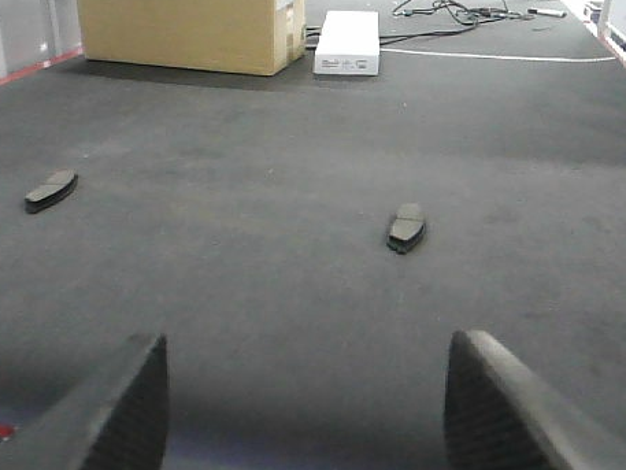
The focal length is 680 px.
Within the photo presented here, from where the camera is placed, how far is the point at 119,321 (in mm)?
622

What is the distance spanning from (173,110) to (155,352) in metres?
1.150

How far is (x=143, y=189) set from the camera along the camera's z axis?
884 mm

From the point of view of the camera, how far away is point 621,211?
33.11 inches

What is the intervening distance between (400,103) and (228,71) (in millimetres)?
411

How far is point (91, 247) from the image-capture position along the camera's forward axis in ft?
2.437

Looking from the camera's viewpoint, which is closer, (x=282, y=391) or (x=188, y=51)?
(x=282, y=391)

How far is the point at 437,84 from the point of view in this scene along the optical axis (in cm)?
141.1

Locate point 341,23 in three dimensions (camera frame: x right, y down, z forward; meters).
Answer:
(0.075, -0.543, 1.729)

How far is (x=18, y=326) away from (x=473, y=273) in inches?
17.35

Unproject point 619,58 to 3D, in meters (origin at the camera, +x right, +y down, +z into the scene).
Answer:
(0.734, -0.424, 1.627)

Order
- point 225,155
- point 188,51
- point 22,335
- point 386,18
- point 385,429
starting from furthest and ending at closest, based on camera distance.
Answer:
point 386,18 → point 188,51 → point 225,155 → point 22,335 → point 385,429

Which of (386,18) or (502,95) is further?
(386,18)

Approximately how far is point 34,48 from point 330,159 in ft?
3.022

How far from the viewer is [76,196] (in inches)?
33.84

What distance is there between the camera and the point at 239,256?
72.5 cm

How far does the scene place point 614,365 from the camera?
57.1 cm

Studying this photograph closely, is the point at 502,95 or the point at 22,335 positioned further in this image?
the point at 502,95

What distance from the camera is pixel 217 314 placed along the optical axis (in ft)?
2.072

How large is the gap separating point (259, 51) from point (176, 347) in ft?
3.150

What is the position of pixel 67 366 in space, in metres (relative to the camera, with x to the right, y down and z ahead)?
(-0.206, 0.111, 0.577)

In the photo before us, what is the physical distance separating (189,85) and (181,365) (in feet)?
2.974

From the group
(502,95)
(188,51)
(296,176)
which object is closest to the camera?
(296,176)
